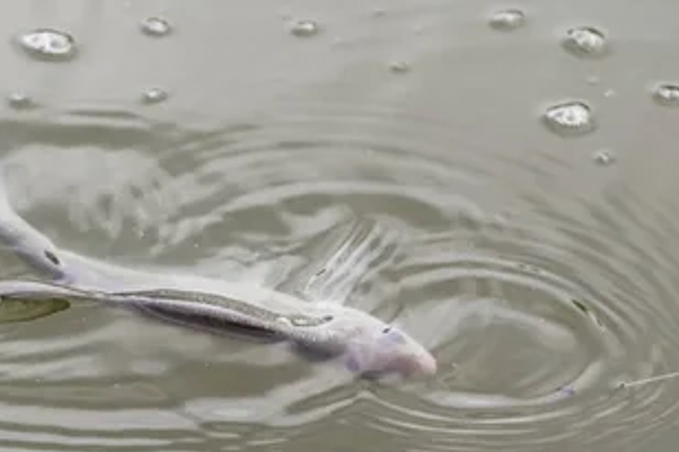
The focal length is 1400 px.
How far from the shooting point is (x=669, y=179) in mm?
2625

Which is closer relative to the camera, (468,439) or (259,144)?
(468,439)

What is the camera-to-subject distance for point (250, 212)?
2.60 meters

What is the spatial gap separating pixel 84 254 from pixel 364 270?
0.51 m

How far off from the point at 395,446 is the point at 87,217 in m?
0.77

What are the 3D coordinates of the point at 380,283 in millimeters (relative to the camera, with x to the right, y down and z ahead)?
(72, 102, 2472)

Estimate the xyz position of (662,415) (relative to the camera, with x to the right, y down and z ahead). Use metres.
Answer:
(0.52, 0.31, 2.26)

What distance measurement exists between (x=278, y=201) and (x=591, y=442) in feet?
2.48

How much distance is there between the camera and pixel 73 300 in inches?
96.0

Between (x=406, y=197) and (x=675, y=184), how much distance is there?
51cm

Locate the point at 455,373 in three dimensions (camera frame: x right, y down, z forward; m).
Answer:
(0.19, 0.25, 2.33)

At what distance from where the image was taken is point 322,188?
8.65ft

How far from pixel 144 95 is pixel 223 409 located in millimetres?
781

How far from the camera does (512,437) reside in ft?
7.35

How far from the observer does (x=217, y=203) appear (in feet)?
8.59

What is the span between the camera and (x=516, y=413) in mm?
2270

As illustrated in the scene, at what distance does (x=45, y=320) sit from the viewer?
243cm

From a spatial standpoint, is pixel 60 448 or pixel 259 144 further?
pixel 259 144

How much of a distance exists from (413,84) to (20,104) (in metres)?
0.79

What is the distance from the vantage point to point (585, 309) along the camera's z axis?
2.41 metres
